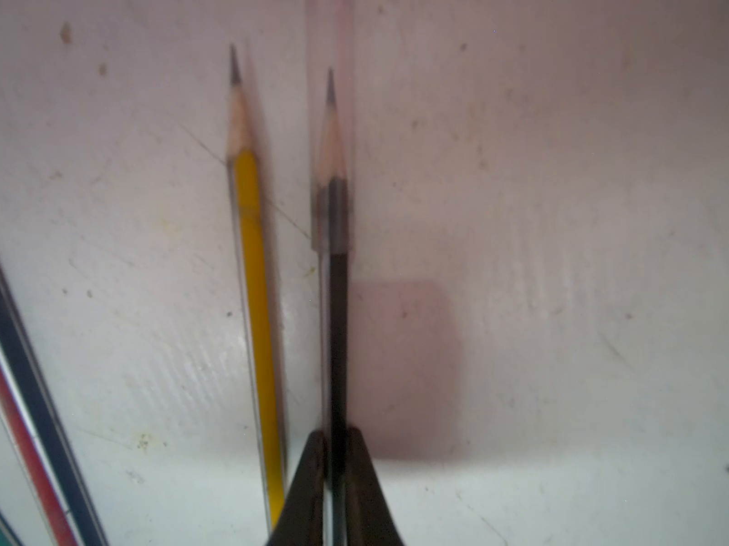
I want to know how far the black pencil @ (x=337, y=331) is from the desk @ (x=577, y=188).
6.3cm

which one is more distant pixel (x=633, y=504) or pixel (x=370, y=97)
pixel (x=633, y=504)

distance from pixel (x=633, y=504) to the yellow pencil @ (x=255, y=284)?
12.7cm

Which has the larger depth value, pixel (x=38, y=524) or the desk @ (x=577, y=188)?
pixel (x=38, y=524)

